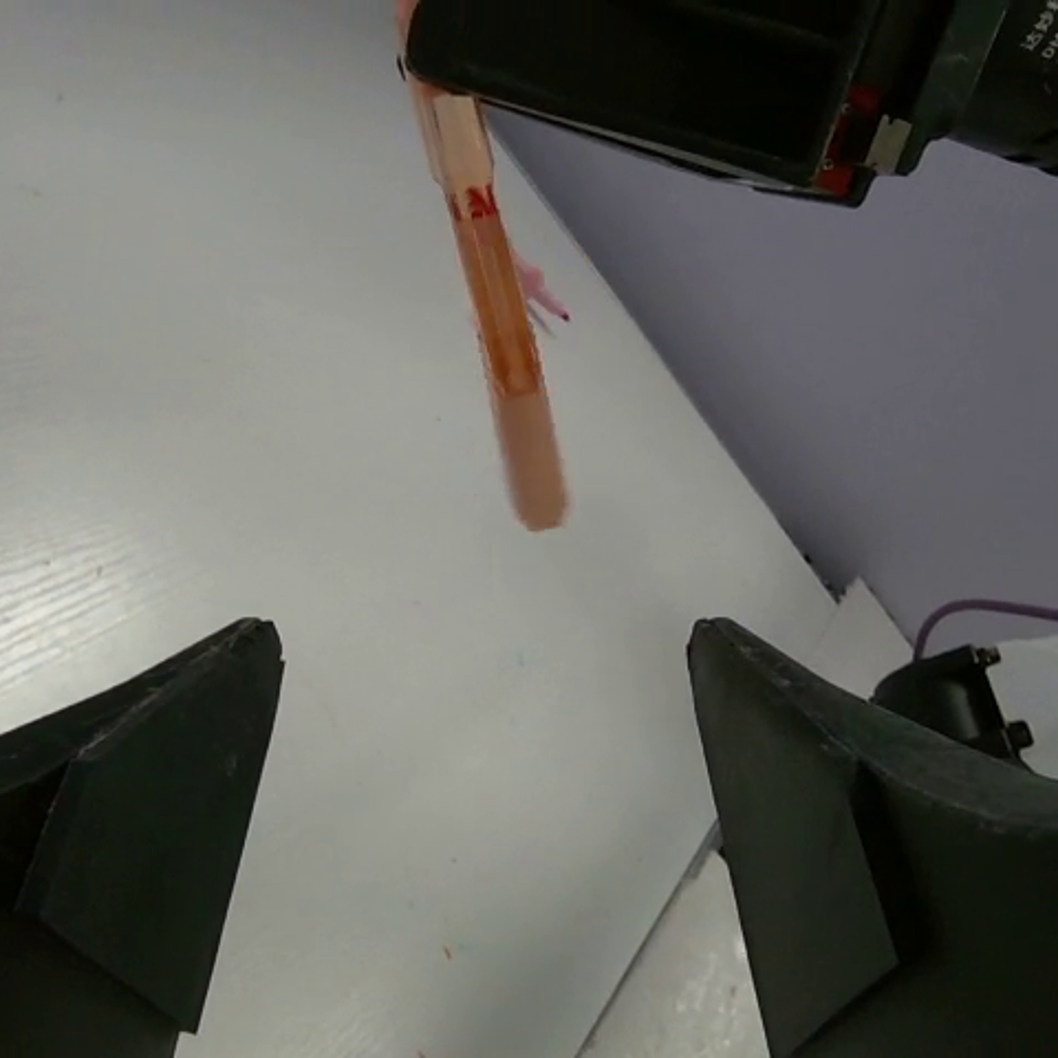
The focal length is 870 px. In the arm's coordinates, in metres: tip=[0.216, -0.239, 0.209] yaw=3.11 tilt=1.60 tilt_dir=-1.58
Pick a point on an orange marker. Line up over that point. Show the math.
Orange marker: at (452, 122)
Where the gripper would land: (115, 927)
Offset right in the picture ≈ -0.035 m, after correcting for the viewing angle (in raw pixels, the point is right of the landing spot)
Offset up in the picture ≈ 0.086 m
Picture right, in the arm's axes = (cos(yaw), sin(yaw)) = (cos(3.11), sin(3.11)) = (-1.000, 0.032)
Picture up, in the arm's axes = (-sin(yaw), cos(yaw)) = (-0.032, -1.000)
Move = offset right × picture right + offset up × picture up = -0.035 × (-1.000, 0.032) + 0.086 × (-0.032, -1.000) = (0.032, -0.087) m
Goal = tip + move = (0.216, -0.239) + (0.032, -0.087) = (0.248, -0.326) m
Length of the move = √(0.032² + (-0.087)²) = 0.093 m
Already lined up (within 0.02 m)? 0.093 ≥ 0.02, so no
